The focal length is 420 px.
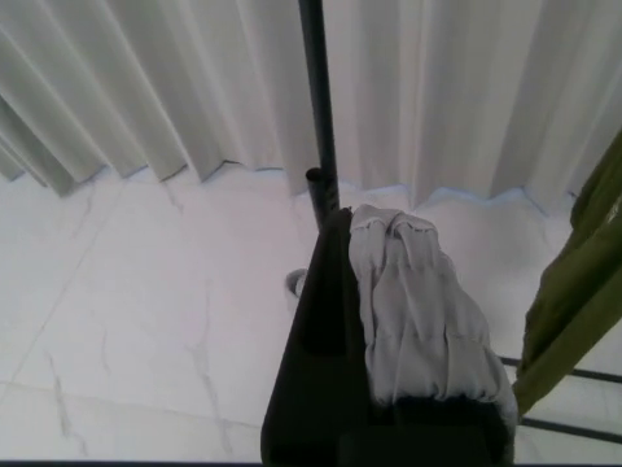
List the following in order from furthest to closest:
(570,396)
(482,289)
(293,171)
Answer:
(293,171) > (482,289) > (570,396)

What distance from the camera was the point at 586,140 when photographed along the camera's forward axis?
1.11 metres

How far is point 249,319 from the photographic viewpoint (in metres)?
1.26

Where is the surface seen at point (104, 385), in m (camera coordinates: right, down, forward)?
(-0.584, 0.431, 1.193)

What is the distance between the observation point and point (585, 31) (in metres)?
0.93

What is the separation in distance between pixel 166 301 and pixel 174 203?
0.41 metres

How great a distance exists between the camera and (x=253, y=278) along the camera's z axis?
134.3 centimetres

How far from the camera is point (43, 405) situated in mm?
1170

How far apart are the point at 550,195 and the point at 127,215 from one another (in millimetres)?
1450

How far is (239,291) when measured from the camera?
132.1 cm

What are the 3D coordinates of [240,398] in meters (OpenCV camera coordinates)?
(-0.189, 0.444, 1.130)

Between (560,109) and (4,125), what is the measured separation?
5.754ft

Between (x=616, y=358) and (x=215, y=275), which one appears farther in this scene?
(x=215, y=275)

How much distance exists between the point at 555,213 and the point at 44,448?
5.328ft

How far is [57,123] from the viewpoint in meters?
1.48

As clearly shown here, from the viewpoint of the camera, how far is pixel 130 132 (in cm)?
141.9

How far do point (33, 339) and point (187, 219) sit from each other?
60.0 cm

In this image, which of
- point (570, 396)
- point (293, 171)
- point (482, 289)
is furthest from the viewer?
point (293, 171)

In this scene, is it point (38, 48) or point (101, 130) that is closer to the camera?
point (38, 48)

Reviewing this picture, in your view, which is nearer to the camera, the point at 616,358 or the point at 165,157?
the point at 616,358

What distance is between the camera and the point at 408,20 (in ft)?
3.24

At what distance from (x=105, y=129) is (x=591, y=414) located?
1687 mm

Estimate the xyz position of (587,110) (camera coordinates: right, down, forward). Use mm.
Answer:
(708, -314, 1054)
